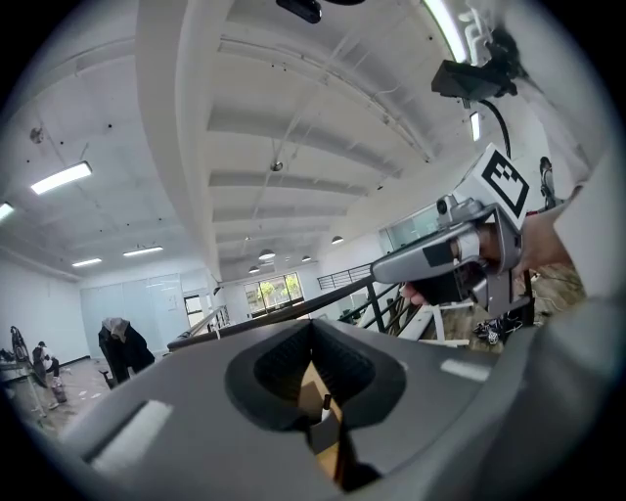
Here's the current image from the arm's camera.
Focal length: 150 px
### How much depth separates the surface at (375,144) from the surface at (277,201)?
1.24 metres

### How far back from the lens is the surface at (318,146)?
2.43 metres

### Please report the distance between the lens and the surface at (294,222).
5.42 metres

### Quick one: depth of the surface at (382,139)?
2.69 metres

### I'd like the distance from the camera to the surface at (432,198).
3.70 metres

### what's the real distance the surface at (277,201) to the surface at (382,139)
3.14 metres

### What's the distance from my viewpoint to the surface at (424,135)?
2.40 metres

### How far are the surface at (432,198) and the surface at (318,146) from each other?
3.89 metres

